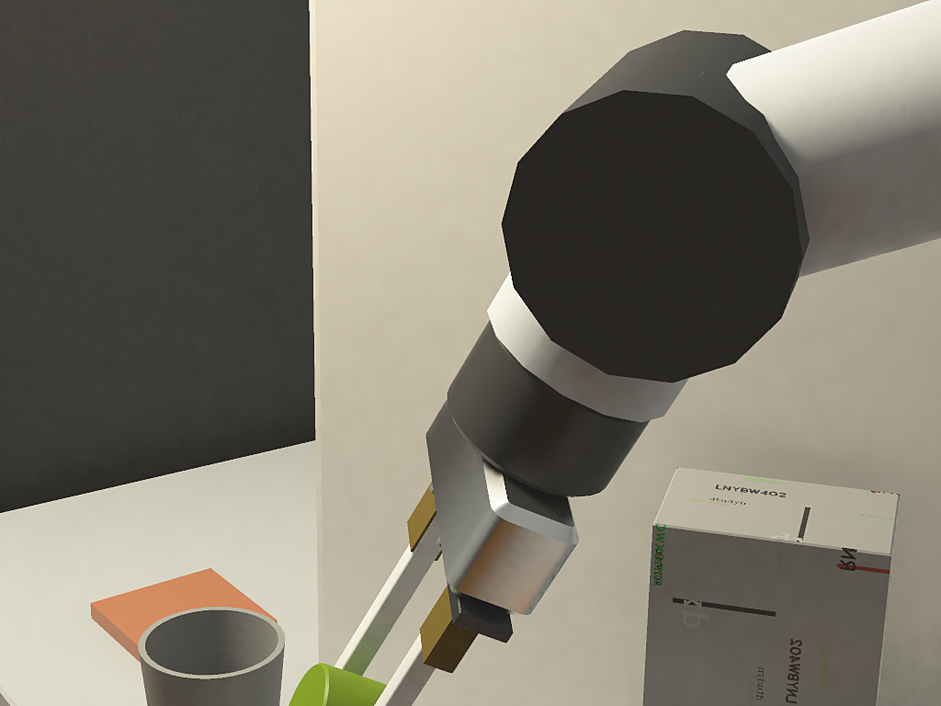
Along the viewing direction, how far away is the spot at <609, 703>? Answer: 37.0 in
Measure the straight-line distance from the spot at <539, 432> to the spot at <834, 649>. Answer: 8.3 in
How far is the spot at <539, 432> from me, looking through this camera? Answer: 25.8 in
distance from camera to the spot at <523, 670>? Answer: 37.4 in
How far do you reckon the spot at <578, 0> is from the spot at <609, 703>? Answer: 13.8 in
